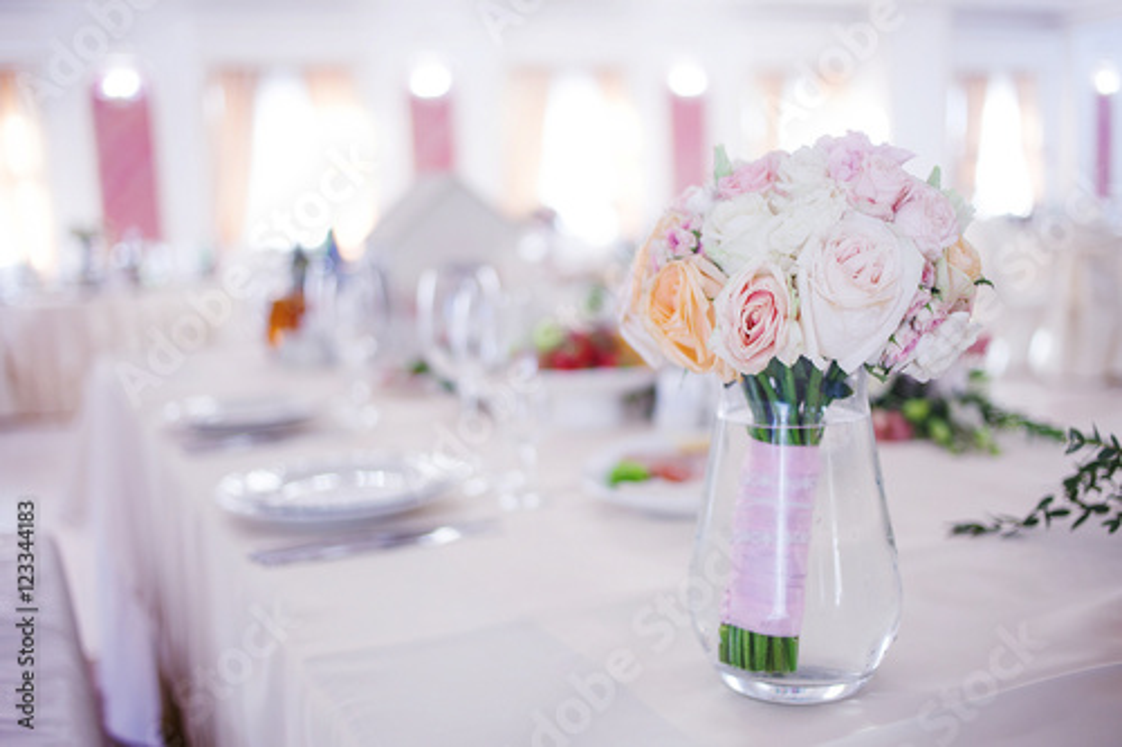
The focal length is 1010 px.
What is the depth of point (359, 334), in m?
2.115
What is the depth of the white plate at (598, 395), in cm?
161.6
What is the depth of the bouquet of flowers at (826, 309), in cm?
64.5
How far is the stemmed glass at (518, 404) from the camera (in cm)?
122.5
